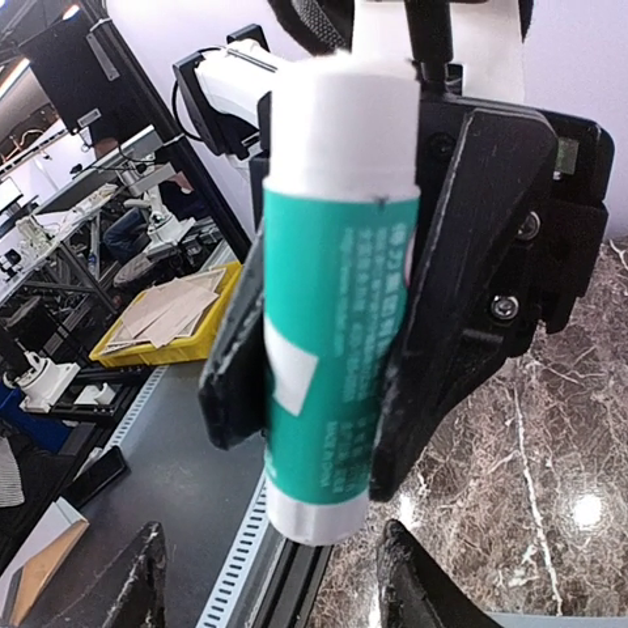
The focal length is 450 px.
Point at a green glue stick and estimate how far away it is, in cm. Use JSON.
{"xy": [342, 192], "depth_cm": 4.7}
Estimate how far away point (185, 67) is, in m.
0.368
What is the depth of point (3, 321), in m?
2.806
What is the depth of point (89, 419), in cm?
86.1
